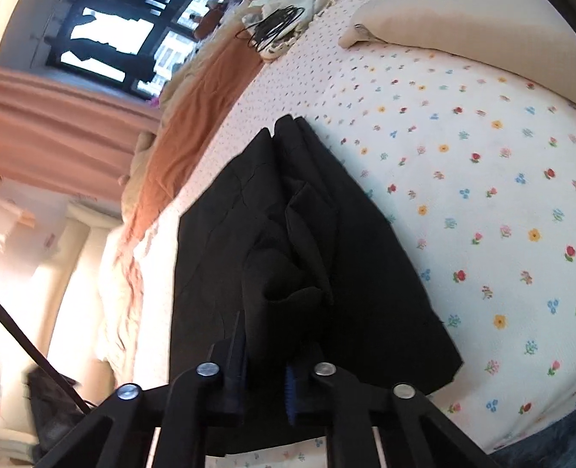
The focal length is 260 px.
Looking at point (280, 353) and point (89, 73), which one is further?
point (89, 73)

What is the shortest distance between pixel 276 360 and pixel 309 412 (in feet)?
0.088

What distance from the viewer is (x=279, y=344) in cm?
8.7

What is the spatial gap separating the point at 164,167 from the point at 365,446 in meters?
1.024

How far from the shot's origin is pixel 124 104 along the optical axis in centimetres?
131.6

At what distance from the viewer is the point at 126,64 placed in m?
1.428

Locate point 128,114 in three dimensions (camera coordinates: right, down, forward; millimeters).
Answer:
(-970, -765, 1339)

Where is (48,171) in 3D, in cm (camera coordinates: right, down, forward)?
(-177.7, -51.7, 137.7)

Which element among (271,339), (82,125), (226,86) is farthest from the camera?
(82,125)

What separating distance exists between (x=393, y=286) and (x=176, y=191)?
900 mm

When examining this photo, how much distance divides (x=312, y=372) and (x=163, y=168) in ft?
3.265

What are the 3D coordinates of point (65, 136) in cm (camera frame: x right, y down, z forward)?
(-149.8, -71.1, 127.5)

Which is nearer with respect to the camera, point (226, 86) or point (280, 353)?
point (280, 353)

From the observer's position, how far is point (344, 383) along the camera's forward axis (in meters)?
0.070

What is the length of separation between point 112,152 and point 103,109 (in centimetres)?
33.3

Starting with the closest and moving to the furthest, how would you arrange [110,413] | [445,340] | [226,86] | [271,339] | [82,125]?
[110,413] → [271,339] → [445,340] → [226,86] → [82,125]

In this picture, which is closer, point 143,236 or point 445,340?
point 445,340

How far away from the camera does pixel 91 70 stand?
1380mm

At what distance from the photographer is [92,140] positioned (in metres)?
1.387

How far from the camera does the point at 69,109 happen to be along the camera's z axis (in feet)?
3.794

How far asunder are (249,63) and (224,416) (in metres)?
0.936

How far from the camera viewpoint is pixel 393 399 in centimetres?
6.3

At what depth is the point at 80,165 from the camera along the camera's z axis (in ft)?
4.823
